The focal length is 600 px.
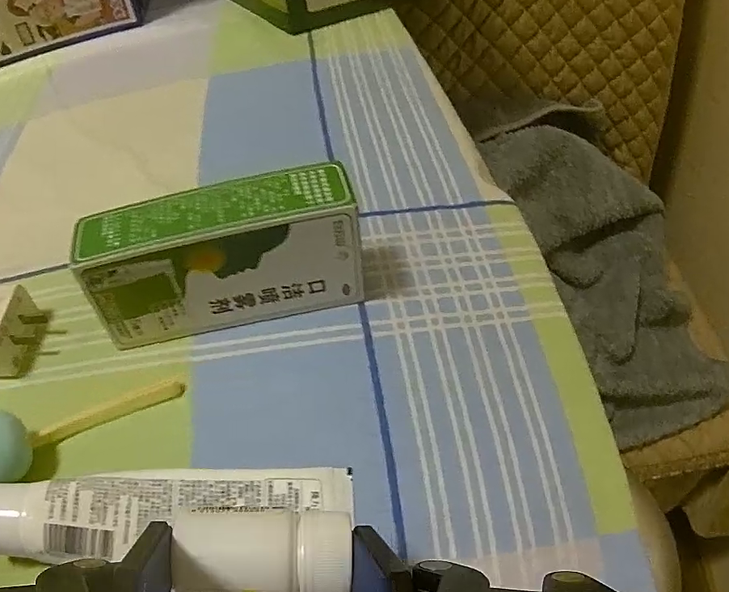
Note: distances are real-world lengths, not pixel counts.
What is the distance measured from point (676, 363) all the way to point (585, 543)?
0.475 meters

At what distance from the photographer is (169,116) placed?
1.265 ft

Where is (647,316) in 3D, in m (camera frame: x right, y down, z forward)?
(0.320, 0.012, 0.629)

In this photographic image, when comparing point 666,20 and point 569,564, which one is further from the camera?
point 666,20

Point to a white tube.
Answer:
(166,506)

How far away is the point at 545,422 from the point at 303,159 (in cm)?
20.1

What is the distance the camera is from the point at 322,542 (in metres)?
0.131

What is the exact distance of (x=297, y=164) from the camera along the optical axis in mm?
344

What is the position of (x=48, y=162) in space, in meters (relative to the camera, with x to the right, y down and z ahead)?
(-0.208, -0.097, 0.364)

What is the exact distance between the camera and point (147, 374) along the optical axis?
254 mm

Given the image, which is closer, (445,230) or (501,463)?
(501,463)

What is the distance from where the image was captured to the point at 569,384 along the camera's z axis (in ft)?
0.809

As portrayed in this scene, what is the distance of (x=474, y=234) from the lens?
0.304m

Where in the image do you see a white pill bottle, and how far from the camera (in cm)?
(255,555), 12.6 cm

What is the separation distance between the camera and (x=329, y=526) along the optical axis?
5.27 inches

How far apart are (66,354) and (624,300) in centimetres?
55.4

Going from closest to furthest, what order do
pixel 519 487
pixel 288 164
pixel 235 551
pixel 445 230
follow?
pixel 235 551 → pixel 519 487 → pixel 445 230 → pixel 288 164

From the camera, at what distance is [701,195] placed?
0.778 metres

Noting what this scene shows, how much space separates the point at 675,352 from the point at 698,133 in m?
0.353
